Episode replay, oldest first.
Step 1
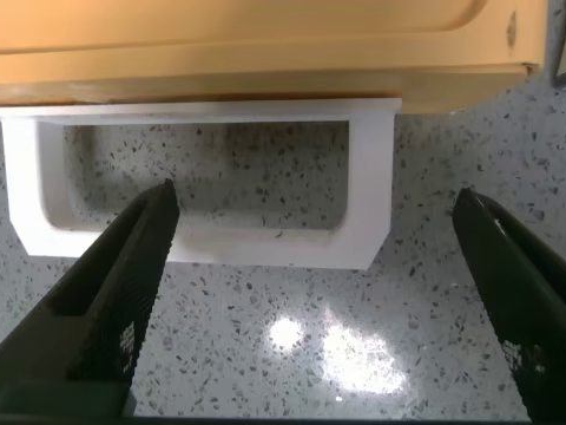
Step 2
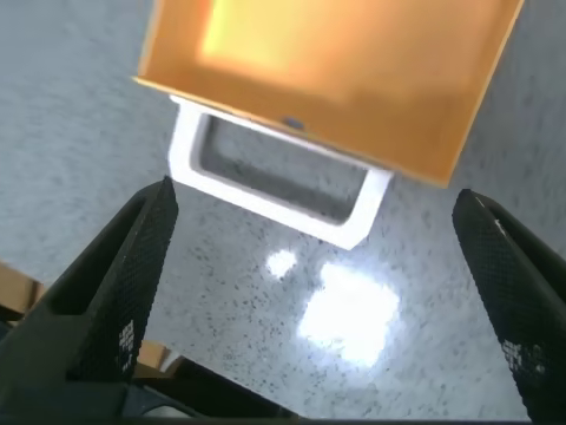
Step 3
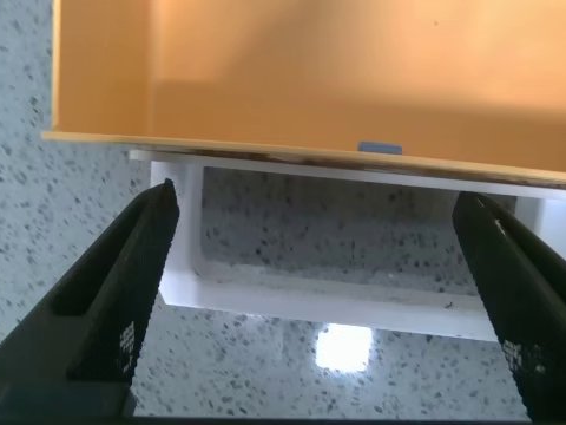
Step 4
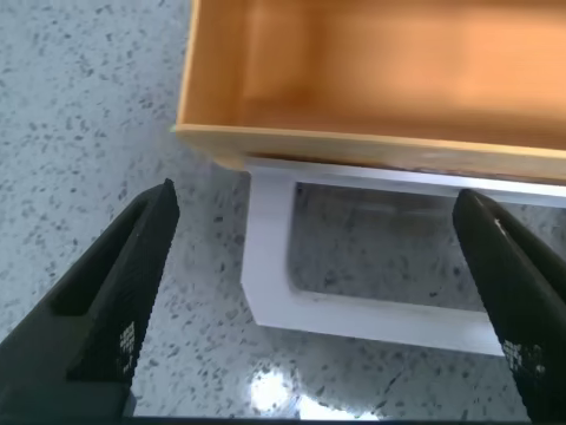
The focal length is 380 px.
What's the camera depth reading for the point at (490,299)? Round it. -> 4 inches
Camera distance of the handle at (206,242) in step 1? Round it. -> 5 inches
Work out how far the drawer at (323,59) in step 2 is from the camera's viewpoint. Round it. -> 11 inches
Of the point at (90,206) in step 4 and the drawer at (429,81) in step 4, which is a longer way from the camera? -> the point at (90,206) in step 4
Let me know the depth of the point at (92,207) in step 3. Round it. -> 7 inches
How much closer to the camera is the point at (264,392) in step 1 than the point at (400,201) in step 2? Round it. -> 3 inches
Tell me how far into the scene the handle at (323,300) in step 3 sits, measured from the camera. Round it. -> 6 inches
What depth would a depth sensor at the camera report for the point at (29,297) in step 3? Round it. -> 7 inches
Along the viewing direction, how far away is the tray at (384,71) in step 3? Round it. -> 6 inches
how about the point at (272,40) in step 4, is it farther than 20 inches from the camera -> nope
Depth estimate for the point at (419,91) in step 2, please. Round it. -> 10 inches
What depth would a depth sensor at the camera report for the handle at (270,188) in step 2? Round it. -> 11 inches
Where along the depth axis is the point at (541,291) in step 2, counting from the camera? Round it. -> 3 inches
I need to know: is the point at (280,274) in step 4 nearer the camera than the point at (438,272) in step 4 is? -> yep
